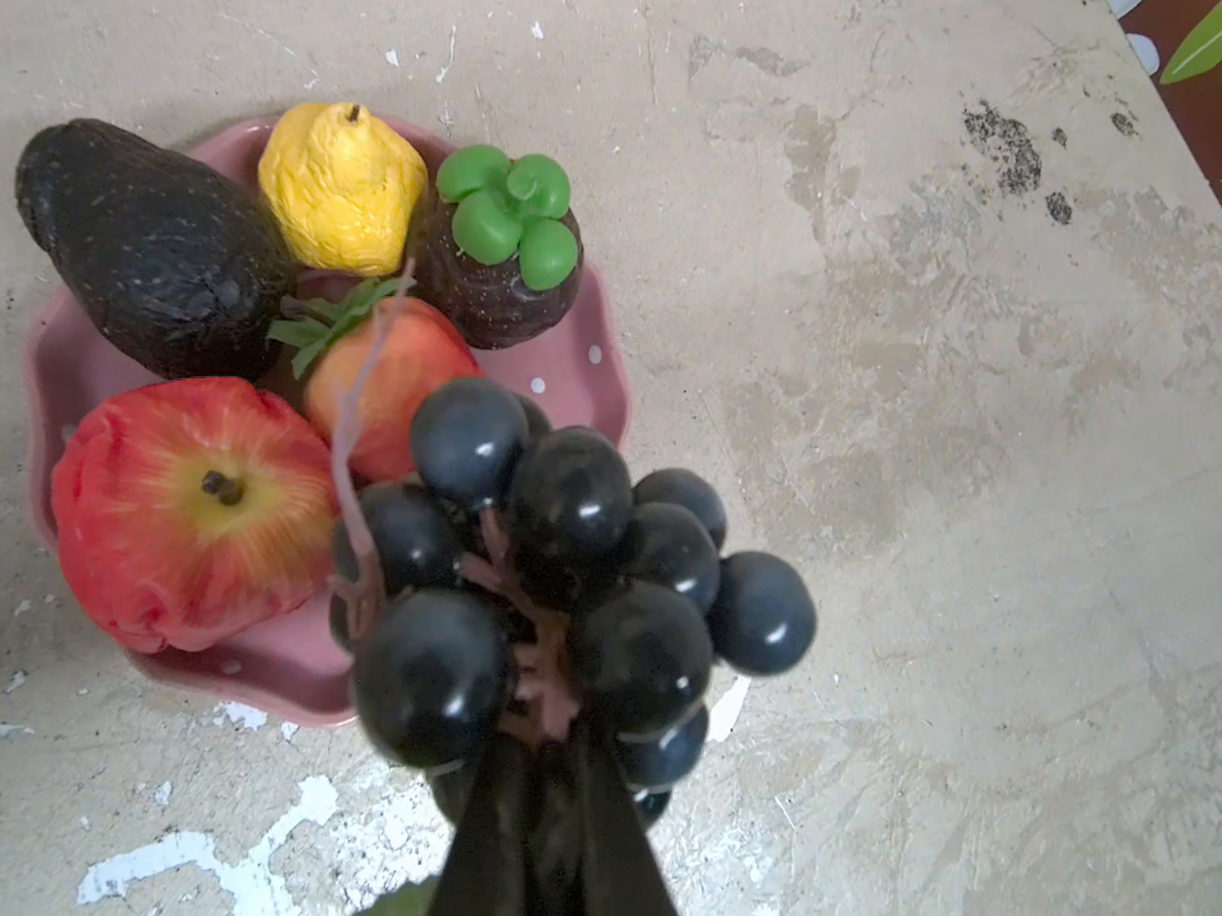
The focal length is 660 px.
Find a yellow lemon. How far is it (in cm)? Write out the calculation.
Position in the image: (344, 176)
Endpoints: (312, 267), (365, 109)
Size in pixels = sqrt((365 - 312)^2 + (267 - 109)^2) = 167 px
Actual size: about 5.1 cm
Depth = focal length * actual size / size in pixels = 660 * 5.1 / 167 = 20.2 cm
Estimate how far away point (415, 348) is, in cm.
18.5
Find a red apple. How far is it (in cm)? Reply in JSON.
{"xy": [194, 489], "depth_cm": 15.3}
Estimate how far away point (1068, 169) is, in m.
0.382
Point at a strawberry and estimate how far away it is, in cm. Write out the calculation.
Position in the image: (427, 358)
Endpoints: (312, 422), (437, 310)
Size in pixels = sqrt((437 - 312)^2 + (422 - 310)^2) = 168 px
Actual size: about 4.7 cm
Depth = focal length * actual size / size in pixels = 660 * 4.7 / 168 = 18.5 cm
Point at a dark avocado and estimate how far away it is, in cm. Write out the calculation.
Position in the image: (168, 249)
Endpoints: (107, 338), (196, 160)
Size in pixels = sqrt((196 - 107)^2 + (338 - 160)^2) = 199 px
Actual size: about 5.3 cm
Depth = focal length * actual size / size in pixels = 660 * 5.3 / 199 = 17.6 cm
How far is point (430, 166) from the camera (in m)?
0.254
